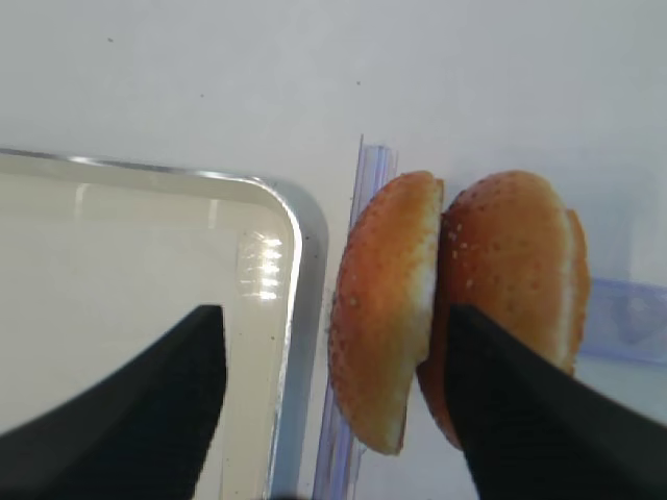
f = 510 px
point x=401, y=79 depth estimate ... 23.5 centimeters.
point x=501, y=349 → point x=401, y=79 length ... 16.9 centimeters.
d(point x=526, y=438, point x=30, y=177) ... 26.1 centimeters.
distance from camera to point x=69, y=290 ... 25.2 centimeters.
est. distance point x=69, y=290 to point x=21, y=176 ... 6.2 centimeters.
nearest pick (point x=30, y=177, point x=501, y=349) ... Point x=501, y=349.
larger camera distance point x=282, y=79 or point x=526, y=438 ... Point x=282, y=79.
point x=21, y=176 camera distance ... 25.6 centimeters.
